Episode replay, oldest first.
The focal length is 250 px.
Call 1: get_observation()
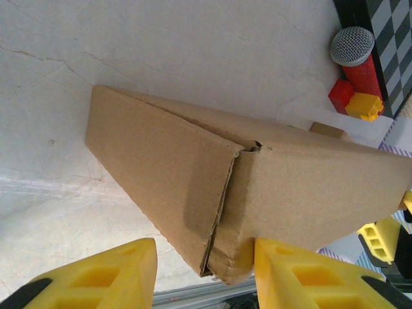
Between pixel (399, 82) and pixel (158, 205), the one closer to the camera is pixel (158, 205).
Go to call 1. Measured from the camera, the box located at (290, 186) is 9.6 centimeters away.
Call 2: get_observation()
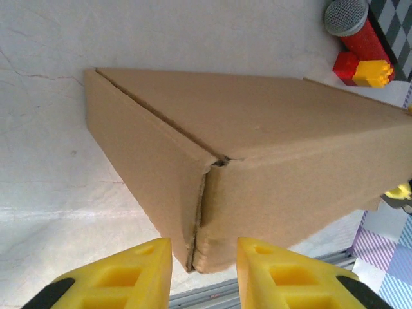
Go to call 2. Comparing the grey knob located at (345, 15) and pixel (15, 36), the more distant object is the grey knob located at (345, 15).
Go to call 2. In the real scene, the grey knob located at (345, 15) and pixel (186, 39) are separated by 22.7 centimeters, point to point.
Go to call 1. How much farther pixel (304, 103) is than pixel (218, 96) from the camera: 10.4 centimeters.
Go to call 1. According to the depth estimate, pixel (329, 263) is 6.9 centimeters from the camera.
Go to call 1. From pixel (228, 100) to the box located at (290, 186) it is 20.2 centimeters.
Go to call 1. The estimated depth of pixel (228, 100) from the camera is 28.4 centimeters.
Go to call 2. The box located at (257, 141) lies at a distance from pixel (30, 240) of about 21.1 centimeters.
